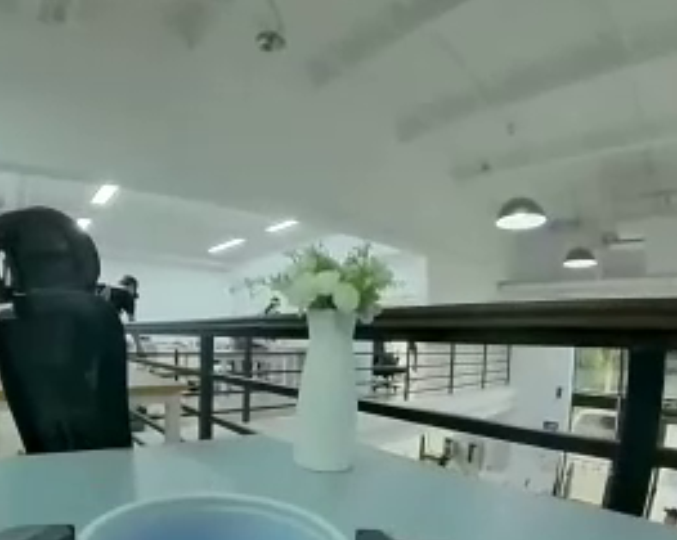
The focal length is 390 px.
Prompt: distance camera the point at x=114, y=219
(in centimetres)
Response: 554.3 centimetres.

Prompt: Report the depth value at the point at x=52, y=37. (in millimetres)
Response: 2430 millimetres.

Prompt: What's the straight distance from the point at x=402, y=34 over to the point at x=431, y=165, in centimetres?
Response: It's about 222.9 centimetres.

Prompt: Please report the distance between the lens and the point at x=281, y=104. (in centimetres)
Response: Approximately 397.8 centimetres.

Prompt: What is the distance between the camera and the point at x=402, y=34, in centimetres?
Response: Around 351.7 centimetres.

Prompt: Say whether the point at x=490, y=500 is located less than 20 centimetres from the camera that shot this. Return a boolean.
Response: False

